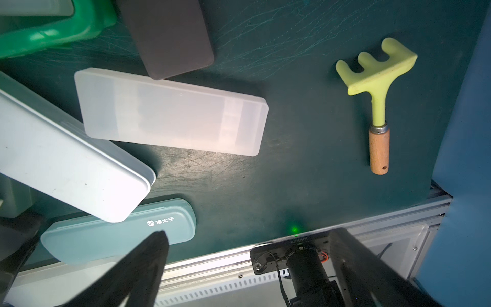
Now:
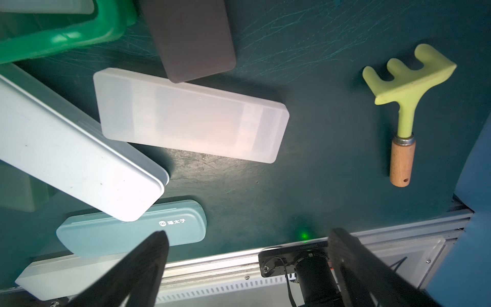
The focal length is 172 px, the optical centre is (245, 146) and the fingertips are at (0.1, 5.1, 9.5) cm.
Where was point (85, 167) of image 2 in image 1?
[69, 167]
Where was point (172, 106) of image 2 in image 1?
[154, 103]
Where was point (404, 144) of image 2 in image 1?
[379, 132]
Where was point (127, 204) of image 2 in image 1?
[114, 205]
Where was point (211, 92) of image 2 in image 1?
[192, 88]
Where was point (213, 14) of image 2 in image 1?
[188, 13]
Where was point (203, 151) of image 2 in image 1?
[187, 146]
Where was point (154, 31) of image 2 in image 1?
[133, 30]
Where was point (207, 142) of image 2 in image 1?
[190, 138]
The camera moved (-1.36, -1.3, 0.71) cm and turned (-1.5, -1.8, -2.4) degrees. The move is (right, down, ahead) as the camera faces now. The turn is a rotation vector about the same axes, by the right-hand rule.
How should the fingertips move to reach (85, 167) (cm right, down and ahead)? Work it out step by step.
In image 1: (69, 167)
Lens distortion: small
Corrected for the turn = (69, 167) rotated by (1.5, 1.8, 2.4) degrees = (79, 155)
Shift in y = 155 - 167 = -12 px
Pixels from centre = 155 - 146 = 9 px
Depth = (focal length * move down - pixels from centre * move ahead) / shift = (172 * (-1.3) - 9 * 0.71) / (-12) = (-223.6 - 6.39) / (-12) = -229.99 / (-12) = 19.2 cm
Right of the camera = (x - centre x) * depth / focal length = (85 - 245) * 19.2 / 172 = -17.9 cm
Down from the camera = (y - centre y) * depth / focal length = (167 - 146) * 19.2 / 172 = 2.3 cm
From the fingertips = (right, down, depth) - fingertips = (-17.9, 2.3, 19.2) - (0.1, 5.1, 9.5) = (-18.0, -2.8, 9.7) cm
If I closed now, would that point be between the fingertips? no
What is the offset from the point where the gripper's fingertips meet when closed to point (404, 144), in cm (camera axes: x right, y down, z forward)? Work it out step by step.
In image 1: (379, 132)
Lens distortion: small
Corrected for the turn = (379, 132) rotated by (1.5, 1.8, 2.4) degrees = (389, 133)
Shift in x = 389 - 404 = -15 px
Pixels from centre = 389 - 245 = 144 px
Depth = (focal length * move right - pixels from centre * move ahead) / shift = (172 * (-1.36) - 144 * 0.71) / (-15) = (-233.92 - 102.24) / (-15) = -336.16 / (-15) = 22.4 cm
Right of the camera = (x - centre x) * depth / focal length = (404 - 245) * 22.4 / 172 = 20.7 cm
Down from the camera = (y - centre y) * depth / focal length = (144 - 146) * 22.4 / 172 = -0.3 cm
From the fingertips = (right, down, depth) - fingertips = (20.7, -0.3, 22.4) - (0.1, 5.1, 9.5) = (20.6, -5.4, 12.9) cm
If I closed now, would that point be between the fingertips? no
